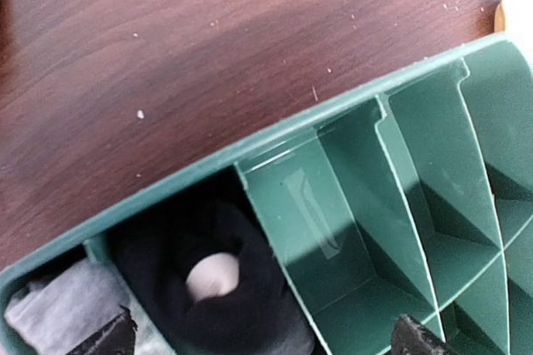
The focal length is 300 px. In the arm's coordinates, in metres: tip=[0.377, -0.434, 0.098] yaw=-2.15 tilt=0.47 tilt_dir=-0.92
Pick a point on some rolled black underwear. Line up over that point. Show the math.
Rolled black underwear: pixel (251, 308)
Where the gripper would land: (256, 318)
Error right in the picture ≈ -0.002 m
Error up in the picture ≈ 0.005 m
Picture right, in the arm's axes = (cos(yaw), sin(yaw)) = (cos(-2.15), sin(-2.15)) = (-0.547, -0.837)
Picture up, in the arm's axes = (-sin(yaw), cos(yaw)) = (0.837, -0.547)
Move = error right * picture right + error up * picture up = -0.002 * (-0.547, -0.837) + 0.005 * (0.837, -0.547) = (0.005, -0.001) m
New position = tip + move = (0.377, -0.434) + (0.005, -0.001) = (0.382, -0.435) m
Length of the move = sqrt(0.005^2 + (-0.001)^2) = 0.005 m
Already lined up (within 0.02 m)? 0.005 < 0.02, so yes
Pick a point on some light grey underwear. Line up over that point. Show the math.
Light grey underwear: pixel (62, 308)
Where the gripper would land: (256, 318)
Error right in the picture ≈ -0.077 m
Error up in the picture ≈ 0.005 m
Picture right, in the arm's axes = (cos(yaw), sin(yaw)) = (cos(-2.15), sin(-2.15)) = (-0.547, -0.837)
Picture up, in the arm's axes = (-sin(yaw), cos(yaw)) = (0.837, -0.547)
Move = error right * picture right + error up * picture up = -0.077 * (-0.547, -0.837) + 0.005 * (0.837, -0.547) = (0.046, 0.062) m
New position = tip + move = (0.377, -0.434) + (0.046, 0.062) = (0.423, -0.372) m
Length of the move = sqrt(0.046^2 + 0.062^2) = 0.077 m
Already lined up (within 0.02 m)? 0.077 >= 0.02, so no
